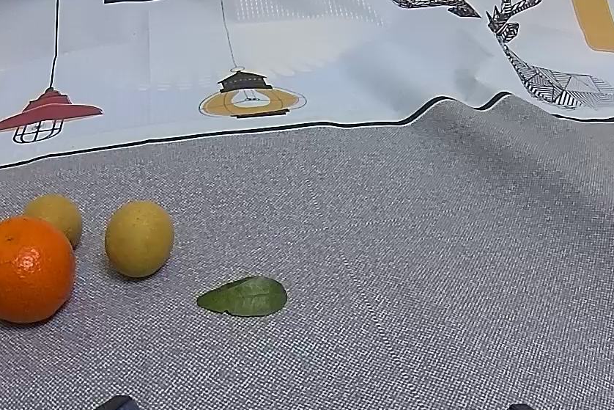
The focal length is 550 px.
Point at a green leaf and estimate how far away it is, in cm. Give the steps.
Pixel: (244, 296)
Endpoints: (198, 296), (287, 296)
Apparent size = 287 − 198 = 89 px
Physical size ≈ 3.2 cm
Depth = focal length × physical size / apparent size = 550 × 3.2 / 89 = 19.8 cm
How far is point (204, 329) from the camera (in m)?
0.180
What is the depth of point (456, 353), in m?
0.174
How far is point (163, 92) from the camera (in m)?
0.345
